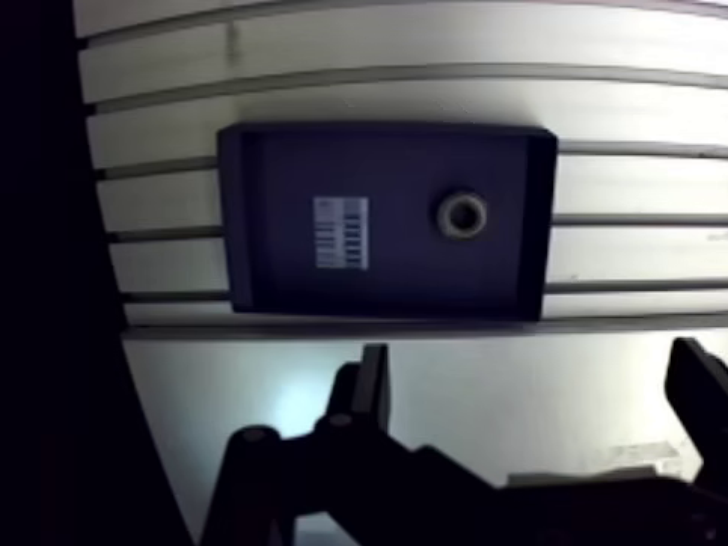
Determine the physical width of the bearing. Answer in mm. Just the number. (Use "not visible" if it's out of view.) Answer: 33
Find the dark tray and give the pixel. (Use "not visible" if it's out of view.) Answer: (284, 181)
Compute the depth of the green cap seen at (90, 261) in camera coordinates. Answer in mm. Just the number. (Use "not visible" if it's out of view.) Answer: not visible
